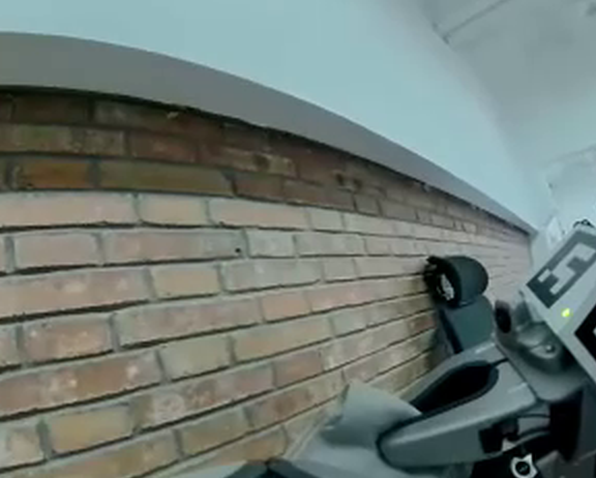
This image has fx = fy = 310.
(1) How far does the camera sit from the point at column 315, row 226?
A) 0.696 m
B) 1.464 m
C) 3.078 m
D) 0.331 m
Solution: A)
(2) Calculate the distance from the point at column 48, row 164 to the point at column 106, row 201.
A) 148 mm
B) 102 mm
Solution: B)
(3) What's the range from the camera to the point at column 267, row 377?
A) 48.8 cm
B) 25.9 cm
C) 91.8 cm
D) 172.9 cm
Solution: A)
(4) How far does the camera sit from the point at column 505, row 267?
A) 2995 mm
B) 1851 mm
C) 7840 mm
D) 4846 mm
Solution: B)
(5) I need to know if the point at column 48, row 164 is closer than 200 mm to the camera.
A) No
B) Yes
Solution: A)
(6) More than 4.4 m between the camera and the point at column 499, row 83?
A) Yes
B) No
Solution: B)
